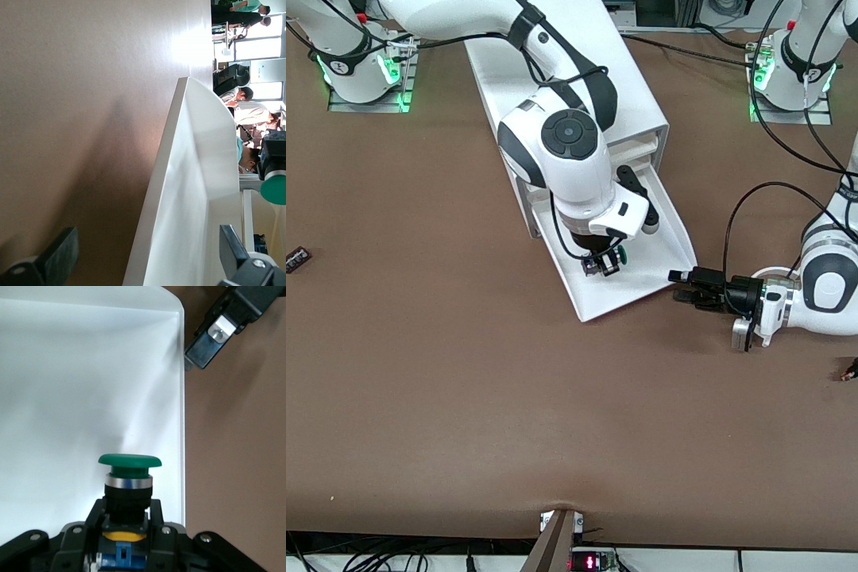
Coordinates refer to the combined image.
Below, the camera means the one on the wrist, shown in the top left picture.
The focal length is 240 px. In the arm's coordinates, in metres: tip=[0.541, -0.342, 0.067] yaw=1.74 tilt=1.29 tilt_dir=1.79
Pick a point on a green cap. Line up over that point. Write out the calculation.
Green cap: pixel (282, 188)
Spot straight below the gripper: (67, 221)
Error right in the picture ≈ 0.190 m
Error up in the picture ≈ -0.010 m, after correcting for the viewing angle (in raw pixels, the point is above the landing spot)
Picture right, in the arm's axes = (cos(yaw), sin(yaw)) = (cos(1.74), sin(1.74)) = (-0.168, 0.986)
Picture up, in the arm's axes = (-sin(yaw), cos(yaw)) = (-0.986, -0.168)
Move = error right · picture right + error up · picture up = 0.190 · (-0.168, 0.986) + (-0.010) · (-0.986, -0.168) = (-0.022, 0.189) m
New position = tip + move = (0.541, -0.342) + (-0.022, 0.189) = (0.519, -0.153) m
Length of the move = √((-0.022)² + 0.189²) = 0.190 m
Lined up already (within 0.02 m)? 0.190 ≥ 0.02, so no
